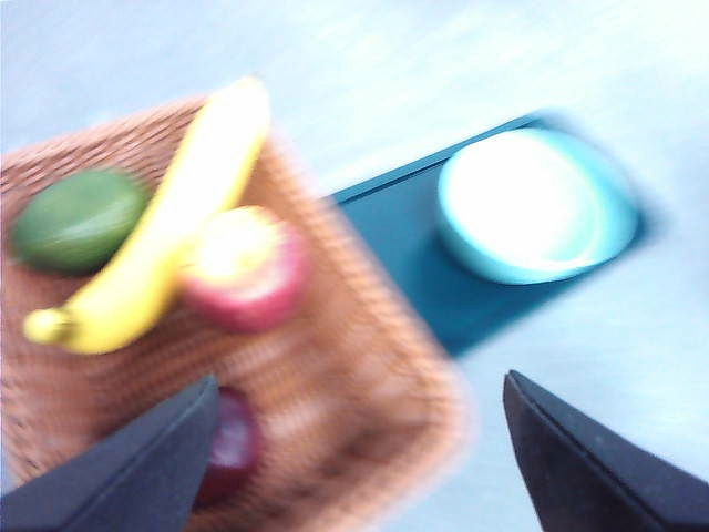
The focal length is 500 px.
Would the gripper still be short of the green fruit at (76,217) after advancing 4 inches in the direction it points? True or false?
true
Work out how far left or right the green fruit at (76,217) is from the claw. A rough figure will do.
left: 17 centimeters
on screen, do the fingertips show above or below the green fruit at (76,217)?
below
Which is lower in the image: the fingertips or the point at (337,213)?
the fingertips
